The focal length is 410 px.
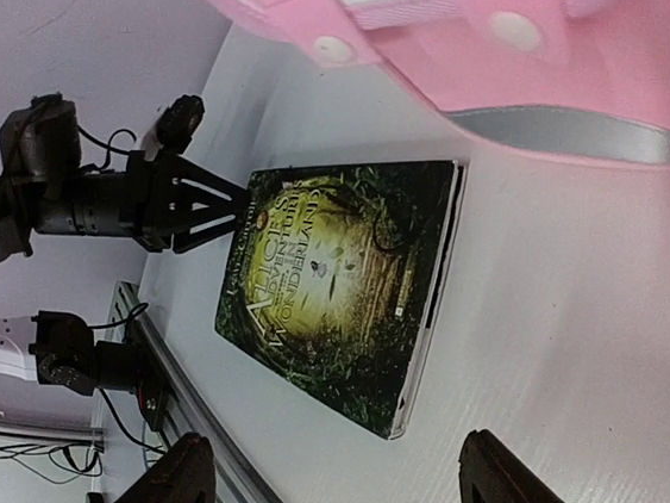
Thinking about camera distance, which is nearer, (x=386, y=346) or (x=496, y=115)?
(x=496, y=115)

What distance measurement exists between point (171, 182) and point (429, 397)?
254mm

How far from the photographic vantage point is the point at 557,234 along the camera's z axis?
0.168m

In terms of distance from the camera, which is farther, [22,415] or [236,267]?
[22,415]

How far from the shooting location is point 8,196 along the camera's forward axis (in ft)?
0.895

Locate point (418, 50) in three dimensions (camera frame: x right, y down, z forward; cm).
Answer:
(2.7, -6.5, 12.0)

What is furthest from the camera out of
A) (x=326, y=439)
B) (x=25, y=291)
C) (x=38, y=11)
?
(x=25, y=291)

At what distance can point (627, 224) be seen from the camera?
0.143 meters

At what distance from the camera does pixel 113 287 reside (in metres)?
0.621

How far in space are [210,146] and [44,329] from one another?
312mm

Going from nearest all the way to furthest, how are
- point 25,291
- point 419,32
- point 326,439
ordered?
1. point 419,32
2. point 326,439
3. point 25,291

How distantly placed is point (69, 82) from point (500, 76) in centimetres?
62.1

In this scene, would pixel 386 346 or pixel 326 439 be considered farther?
pixel 326 439

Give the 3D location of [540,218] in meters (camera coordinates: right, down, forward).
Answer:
(0.096, -0.015, 0.176)

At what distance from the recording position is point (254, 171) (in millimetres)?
398

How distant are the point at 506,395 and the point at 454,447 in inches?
1.51

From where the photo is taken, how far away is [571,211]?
16.4 centimetres

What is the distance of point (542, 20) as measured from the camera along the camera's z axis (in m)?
0.067

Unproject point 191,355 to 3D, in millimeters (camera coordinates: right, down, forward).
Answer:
(-156, 113, 417)

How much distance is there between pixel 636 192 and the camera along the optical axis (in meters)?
0.142

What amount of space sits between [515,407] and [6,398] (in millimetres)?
770

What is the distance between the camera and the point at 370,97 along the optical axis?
11.35 inches

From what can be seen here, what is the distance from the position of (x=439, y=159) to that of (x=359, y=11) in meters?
0.143
